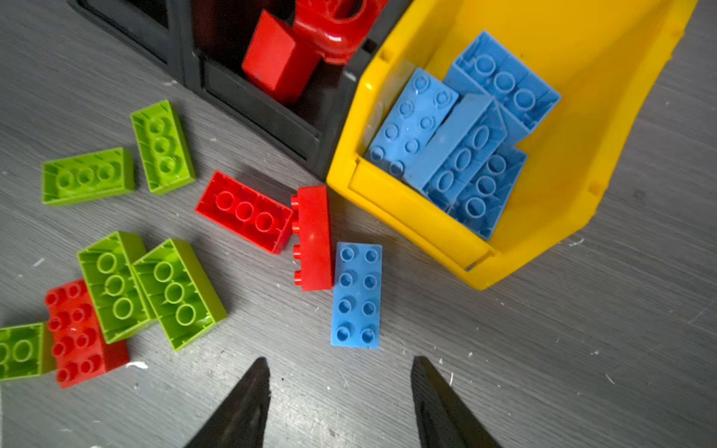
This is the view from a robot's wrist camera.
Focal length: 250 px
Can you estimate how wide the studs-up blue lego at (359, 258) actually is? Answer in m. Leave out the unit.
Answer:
0.031
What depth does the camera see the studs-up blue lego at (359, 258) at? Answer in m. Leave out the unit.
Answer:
0.171
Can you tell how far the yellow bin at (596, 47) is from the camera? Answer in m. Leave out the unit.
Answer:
0.164
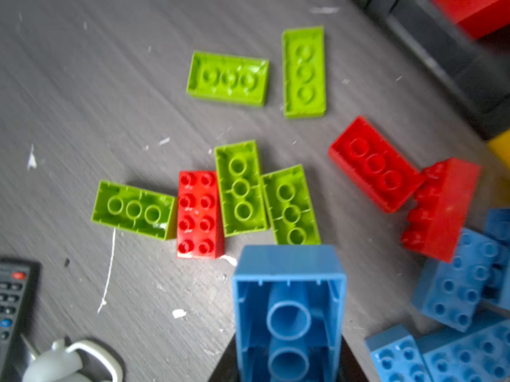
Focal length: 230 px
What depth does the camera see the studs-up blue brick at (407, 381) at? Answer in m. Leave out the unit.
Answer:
0.160
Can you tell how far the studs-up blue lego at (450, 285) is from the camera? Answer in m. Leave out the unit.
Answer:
0.158
